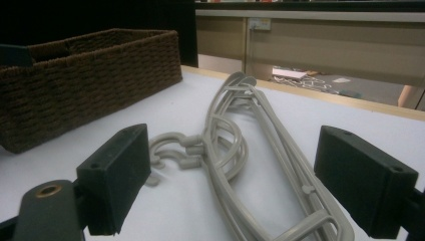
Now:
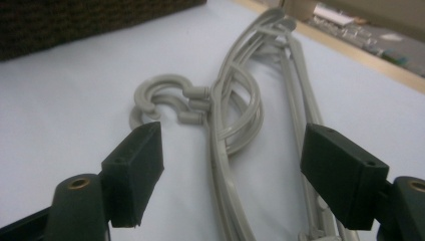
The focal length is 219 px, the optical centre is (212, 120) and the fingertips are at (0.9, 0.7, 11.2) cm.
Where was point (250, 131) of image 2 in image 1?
[240, 160]
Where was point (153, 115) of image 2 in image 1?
[158, 165]
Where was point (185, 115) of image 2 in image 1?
[185, 161]
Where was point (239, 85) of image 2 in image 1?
[223, 131]
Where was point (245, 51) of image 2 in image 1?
[221, 106]
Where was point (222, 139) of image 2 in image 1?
[219, 167]
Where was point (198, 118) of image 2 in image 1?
[196, 162]
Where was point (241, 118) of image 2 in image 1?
[230, 151]
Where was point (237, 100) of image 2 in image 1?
[224, 142]
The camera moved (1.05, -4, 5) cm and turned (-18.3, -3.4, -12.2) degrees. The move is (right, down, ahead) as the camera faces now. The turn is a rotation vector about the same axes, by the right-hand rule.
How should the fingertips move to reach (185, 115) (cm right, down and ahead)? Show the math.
Match in image 1: (185, 161)
Lens distortion: small
Corrected for the turn = (185, 161) rotated by (18.3, 3.4, 12.2) degrees = (198, 86)
Disparity in y = 86 - 115 = -29 px
Pixels from centre = 86 - 120 = -34 px
Depth = (focal length * move down - pixels from centre * move ahead) / disparity = (219 * (-4) - (-34) * 5) / (-29) = (-876 - (-170)) / (-29) = -706 / (-29) = 24.3 cm
Right of the camera = (x - centre x) * depth / focal length = (185 - 212) * 24.3 / 219 = -3.0 cm
Down from the camera = (y - centre y) * depth / focal length = (115 - 120) * 24.3 / 219 = -0.6 cm
From the fingertips = (right, down, depth) - fingertips = (-3.0, -0.6, 24.3) - (0.9, 0.7, 11.2) = (-3.9, -1.3, 13.1) cm
Between the fingers? no
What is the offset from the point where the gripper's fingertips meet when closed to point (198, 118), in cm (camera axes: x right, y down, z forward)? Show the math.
Match in image 1: (196, 162)
Lens distortion: small
Corrected for the turn = (196, 162) rotated by (18.3, 3.4, 12.2) degrees = (208, 89)
Disparity in y = 89 - 118 = -29 px
Pixels from centre = 89 - 120 = -31 px
Depth = (focal length * move down - pixels from centre * move ahead) / disparity = (219 * (-4) - (-31) * 5) / (-29) = (-876 - (-155)) / (-29) = -721 / (-29) = 24.9 cm
Right of the camera = (x - centre x) * depth / focal length = (198 - 212) * 24.9 / 219 = -1.6 cm
Down from the camera = (y - centre y) * depth / focal length = (118 - 120) * 24.9 / 219 = -0.2 cm
From the fingertips = (right, down, depth) - fingertips = (-1.6, -0.2, 24.9) - (0.9, 0.7, 11.2) = (-2.5, -0.9, 13.7) cm
Between the fingers? no
